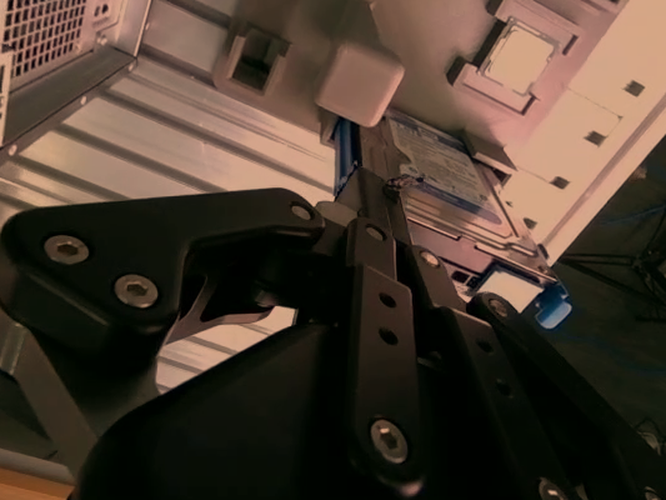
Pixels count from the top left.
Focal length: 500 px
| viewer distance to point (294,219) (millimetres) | 114 |
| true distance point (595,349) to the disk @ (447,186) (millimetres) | 1559 |
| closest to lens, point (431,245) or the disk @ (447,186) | point (431,245) |
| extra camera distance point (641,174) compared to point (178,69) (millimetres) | 937 |
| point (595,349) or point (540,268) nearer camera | point (540,268) |
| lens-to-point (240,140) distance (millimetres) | 358 |
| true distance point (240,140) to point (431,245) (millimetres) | 193 |
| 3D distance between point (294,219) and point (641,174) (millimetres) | 1415 |
